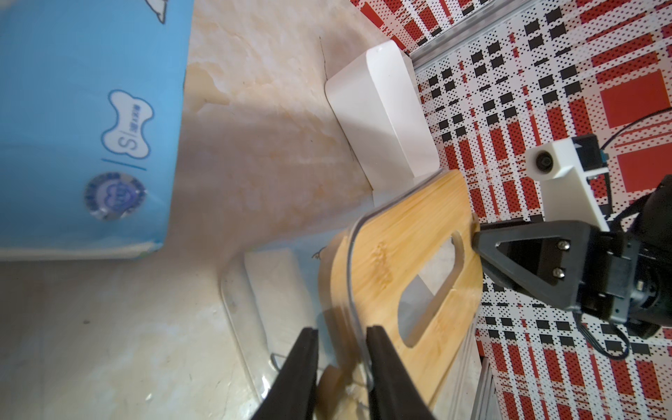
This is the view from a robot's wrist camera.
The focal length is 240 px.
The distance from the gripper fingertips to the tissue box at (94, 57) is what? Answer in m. 0.129 meters.
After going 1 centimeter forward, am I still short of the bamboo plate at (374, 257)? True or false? True.
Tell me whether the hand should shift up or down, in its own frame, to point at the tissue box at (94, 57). Up.
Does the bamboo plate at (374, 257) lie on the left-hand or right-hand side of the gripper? Right.
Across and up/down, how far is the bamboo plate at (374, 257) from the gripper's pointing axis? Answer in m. Right by 0.015 meters / up by 0.022 meters.
